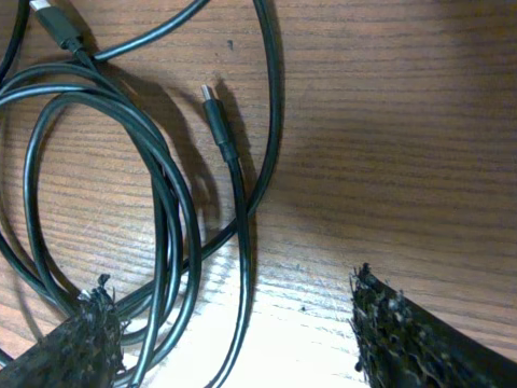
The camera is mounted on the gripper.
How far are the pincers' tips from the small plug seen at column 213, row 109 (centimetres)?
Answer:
8.2
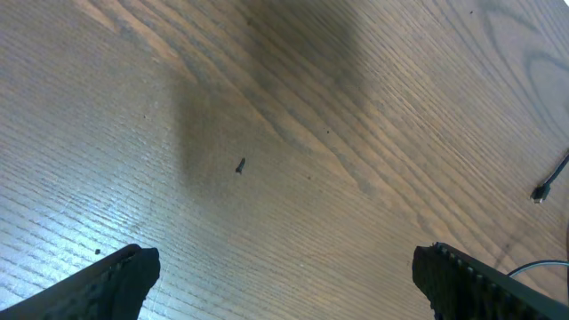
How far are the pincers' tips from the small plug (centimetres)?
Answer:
40.5
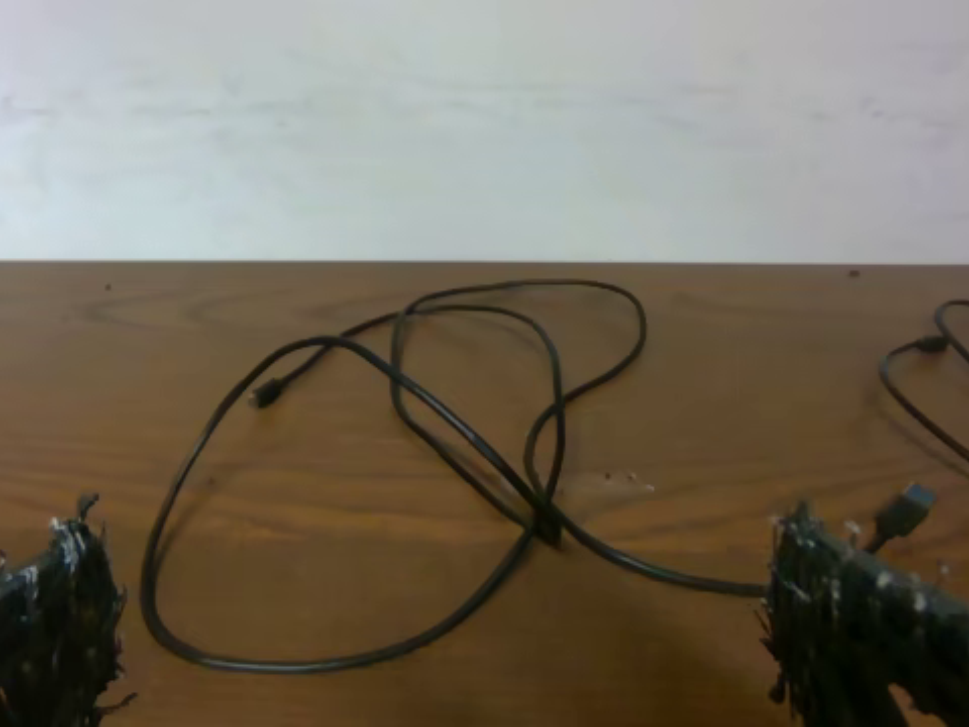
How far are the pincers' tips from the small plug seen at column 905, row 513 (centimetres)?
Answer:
31.5
